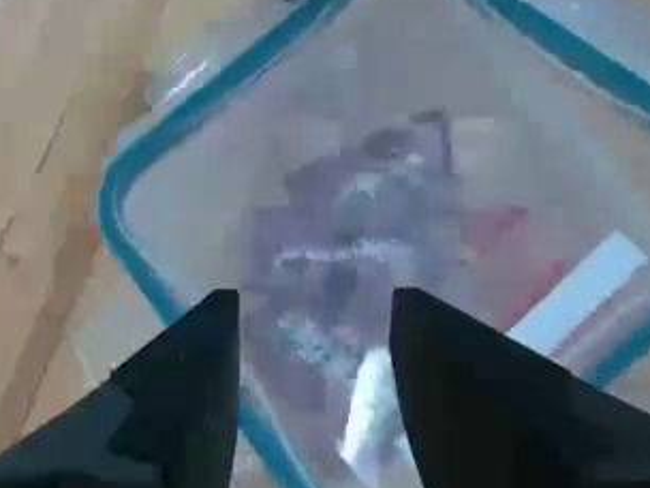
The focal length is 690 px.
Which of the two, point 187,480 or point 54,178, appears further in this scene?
point 54,178

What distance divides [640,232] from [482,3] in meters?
0.138

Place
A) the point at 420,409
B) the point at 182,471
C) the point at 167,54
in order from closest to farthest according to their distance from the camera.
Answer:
the point at 182,471, the point at 420,409, the point at 167,54

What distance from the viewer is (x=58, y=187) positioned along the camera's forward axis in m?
0.384

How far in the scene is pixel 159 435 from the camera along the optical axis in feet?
0.201

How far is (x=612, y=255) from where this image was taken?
0.312 m

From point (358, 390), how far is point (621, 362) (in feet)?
0.346

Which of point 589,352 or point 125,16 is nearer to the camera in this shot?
point 589,352

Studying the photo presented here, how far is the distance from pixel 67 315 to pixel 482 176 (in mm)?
218

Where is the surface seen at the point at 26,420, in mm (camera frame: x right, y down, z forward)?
(-144, 85, 324)

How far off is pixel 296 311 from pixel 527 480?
0.852ft

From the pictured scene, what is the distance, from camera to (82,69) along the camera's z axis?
421 mm

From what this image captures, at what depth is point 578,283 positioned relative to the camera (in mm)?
309

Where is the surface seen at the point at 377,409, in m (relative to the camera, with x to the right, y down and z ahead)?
(0.021, 0.069, 0.299)

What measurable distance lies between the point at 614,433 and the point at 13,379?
0.328 metres

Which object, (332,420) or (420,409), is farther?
(332,420)

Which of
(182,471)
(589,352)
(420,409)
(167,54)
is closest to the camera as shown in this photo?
(182,471)

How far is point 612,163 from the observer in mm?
332

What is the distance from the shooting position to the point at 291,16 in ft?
1.043

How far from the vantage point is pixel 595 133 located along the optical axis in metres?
0.339

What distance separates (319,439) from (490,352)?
0.225m

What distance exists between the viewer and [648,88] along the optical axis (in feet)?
1.092

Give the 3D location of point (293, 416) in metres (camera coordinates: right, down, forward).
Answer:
(-0.014, 0.074, 0.304)
